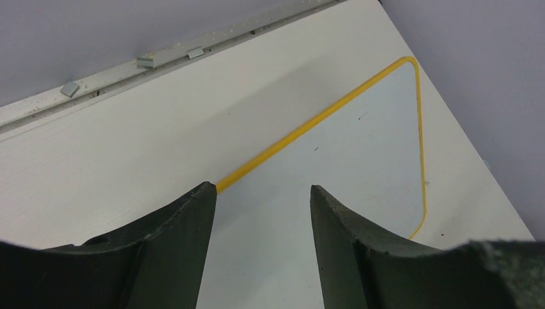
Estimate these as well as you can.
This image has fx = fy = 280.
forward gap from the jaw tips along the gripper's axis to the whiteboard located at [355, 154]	108 mm
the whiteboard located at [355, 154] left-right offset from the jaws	Right by 93 mm
